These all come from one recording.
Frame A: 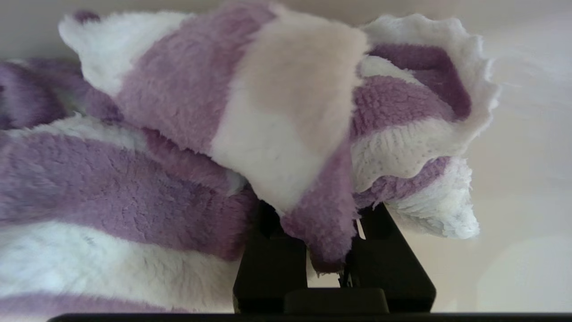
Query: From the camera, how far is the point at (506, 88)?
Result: 15.6 cm
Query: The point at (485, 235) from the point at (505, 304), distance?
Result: 4.3 cm
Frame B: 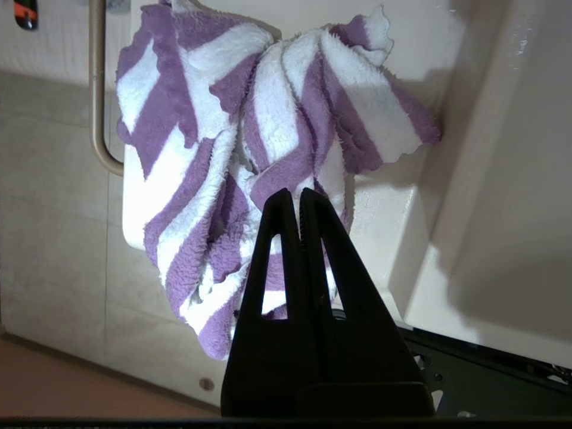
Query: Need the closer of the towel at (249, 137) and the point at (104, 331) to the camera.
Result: the towel at (249, 137)
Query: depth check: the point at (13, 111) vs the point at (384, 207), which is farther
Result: the point at (13, 111)
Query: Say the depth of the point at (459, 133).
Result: 19.7 cm
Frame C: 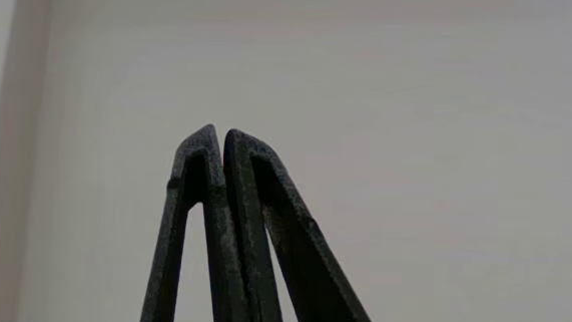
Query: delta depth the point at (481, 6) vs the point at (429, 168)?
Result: 8.7 cm
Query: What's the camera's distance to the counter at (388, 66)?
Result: 37.9 cm
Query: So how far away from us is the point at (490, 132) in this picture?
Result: 35.7 cm
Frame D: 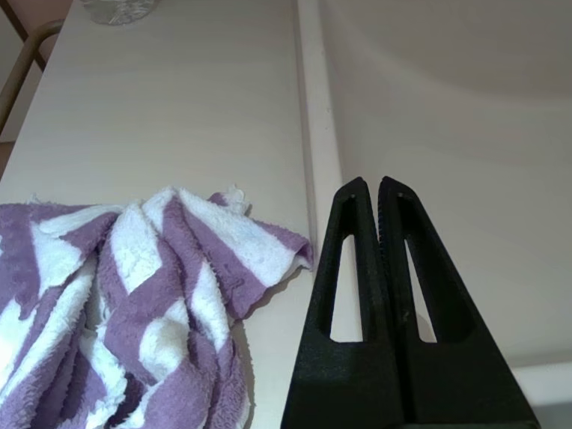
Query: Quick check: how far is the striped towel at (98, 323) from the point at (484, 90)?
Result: 37.1 cm
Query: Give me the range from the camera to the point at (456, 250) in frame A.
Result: 17.2 cm
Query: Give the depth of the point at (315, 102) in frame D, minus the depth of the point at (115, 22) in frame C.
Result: -9.7 cm
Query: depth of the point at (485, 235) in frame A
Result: 17.0 cm
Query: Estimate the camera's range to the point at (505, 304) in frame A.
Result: 17.2 cm
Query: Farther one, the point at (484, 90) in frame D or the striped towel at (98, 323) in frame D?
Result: the point at (484, 90) in frame D
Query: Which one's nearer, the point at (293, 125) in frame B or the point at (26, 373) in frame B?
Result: the point at (293, 125) in frame B
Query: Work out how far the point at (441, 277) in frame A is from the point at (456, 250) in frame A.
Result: 1.9 cm
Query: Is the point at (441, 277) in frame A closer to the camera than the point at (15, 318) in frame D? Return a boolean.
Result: true
